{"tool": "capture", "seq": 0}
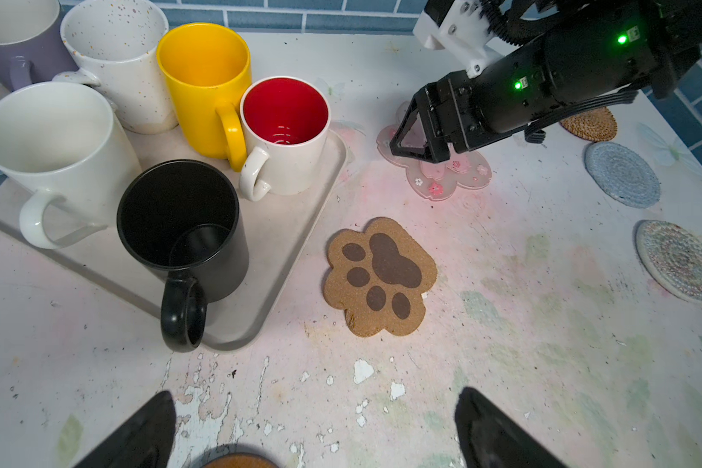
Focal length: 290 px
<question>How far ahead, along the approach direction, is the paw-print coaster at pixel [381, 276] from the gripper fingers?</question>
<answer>Roughly 7 inches</answer>
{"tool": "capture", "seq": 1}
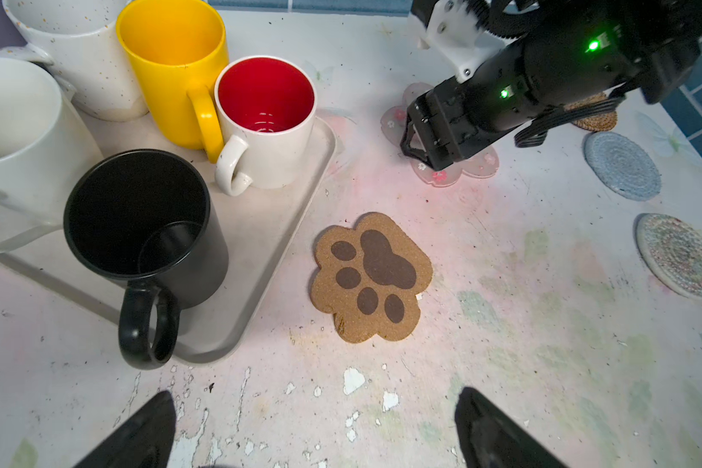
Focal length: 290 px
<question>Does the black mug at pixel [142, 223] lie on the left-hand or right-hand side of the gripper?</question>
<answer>Left</answer>
